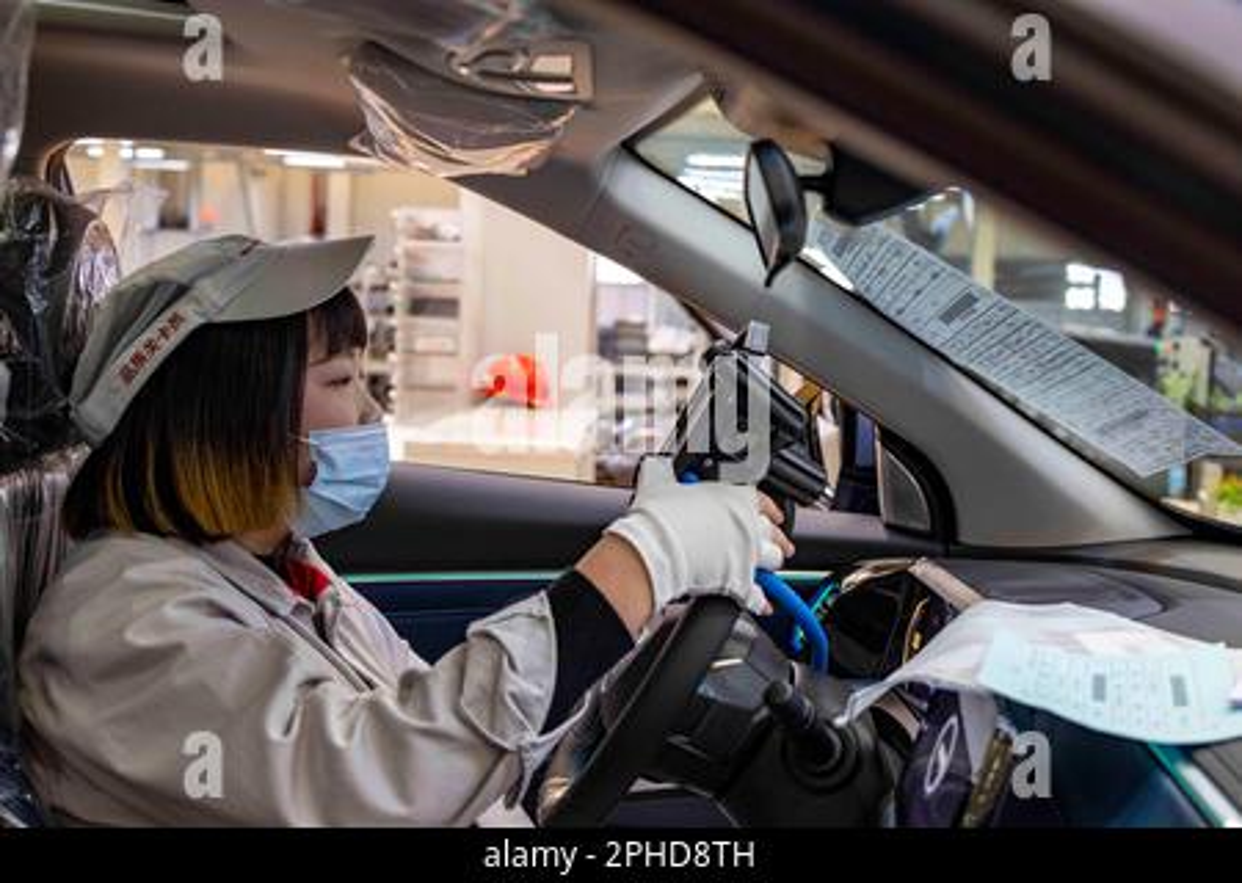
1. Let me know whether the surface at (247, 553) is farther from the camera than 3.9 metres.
no
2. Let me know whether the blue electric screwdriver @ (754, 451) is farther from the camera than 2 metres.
no
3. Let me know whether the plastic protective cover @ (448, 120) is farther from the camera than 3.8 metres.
no
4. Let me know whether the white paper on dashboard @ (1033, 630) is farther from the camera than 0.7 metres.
yes
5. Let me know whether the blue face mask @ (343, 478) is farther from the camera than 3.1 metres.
no
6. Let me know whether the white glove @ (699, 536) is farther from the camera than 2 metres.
no
